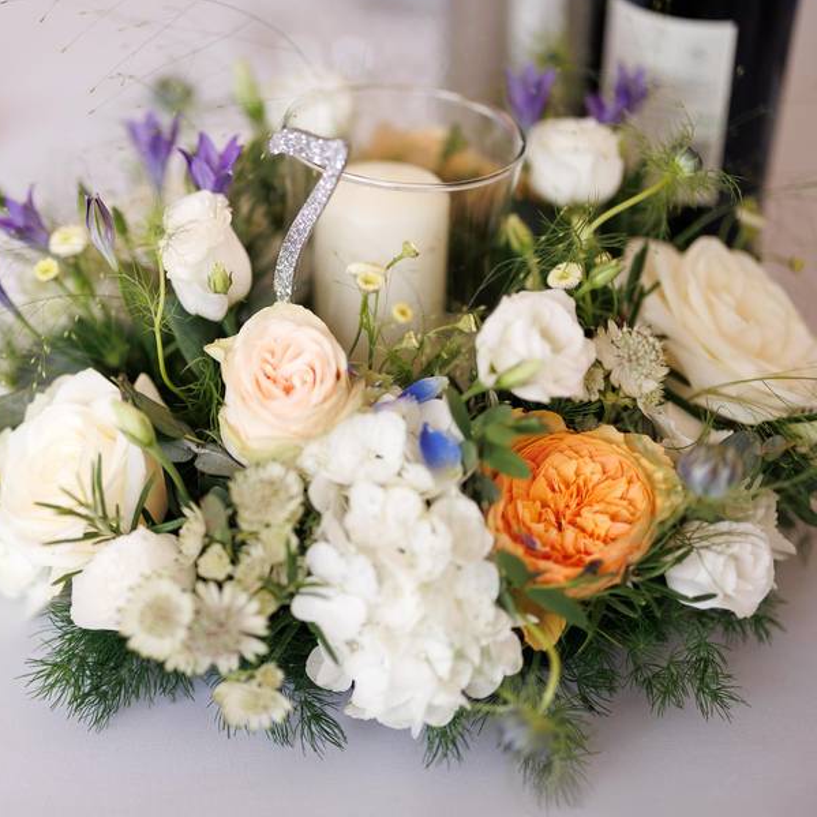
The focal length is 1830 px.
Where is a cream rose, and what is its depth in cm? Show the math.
Position in the image: (68, 472)
Endpoints: (33, 562), (104, 377)
Span in pixels = sqrt((104 - 33)^2 + (562 - 377)^2) = 198 px
Physical span: about 6.8 cm
Distance from the camera = focal length * physical span / span in pixels = 1830 * 6.8 / 198 = 62.8 cm
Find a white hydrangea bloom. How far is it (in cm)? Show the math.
Position in the image: (401, 574)
Endpoints: (368, 413), (431, 724)
Span in pixels = sqrt((431 - 368)^2 + (724 - 413)^2) = 317 px
Physical span: about 10.1 cm
Distance from the camera = focal length * physical span / span in pixels = 1830 * 10.1 / 317 = 58.3 cm
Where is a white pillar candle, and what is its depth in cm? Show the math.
Position in the image: (379, 244)
Endpoints: (343, 343), (413, 165)
Span in pixels = sqrt((413 - 343)^2 + (343 - 165)^2) = 191 px
Physical span: about 7.1 cm
Distance from the camera = focal length * physical span / span in pixels = 1830 * 7.1 / 191 = 68.0 cm
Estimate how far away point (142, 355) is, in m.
0.69
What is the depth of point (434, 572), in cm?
57.2
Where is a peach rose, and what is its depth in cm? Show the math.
Position in the image: (584, 505)
Endpoints: (497, 547), (670, 460)
Span in pixels = sqrt((670 - 497)^2 + (547 - 460)^2) = 194 px
Physical span: about 6.4 cm
Distance from the camera = focal length * physical span / span in pixels = 1830 * 6.4 / 194 = 60.4 cm
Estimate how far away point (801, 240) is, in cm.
84.4
